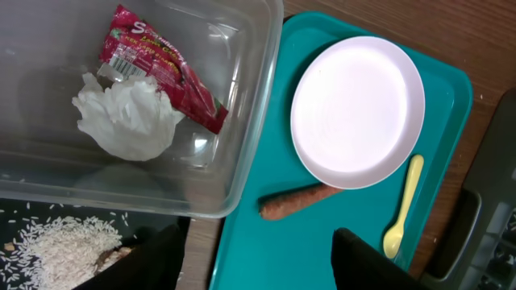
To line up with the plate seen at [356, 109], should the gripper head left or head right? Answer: right
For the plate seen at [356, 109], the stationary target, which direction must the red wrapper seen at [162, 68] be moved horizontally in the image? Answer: right
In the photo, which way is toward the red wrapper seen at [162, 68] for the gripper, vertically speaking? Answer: up
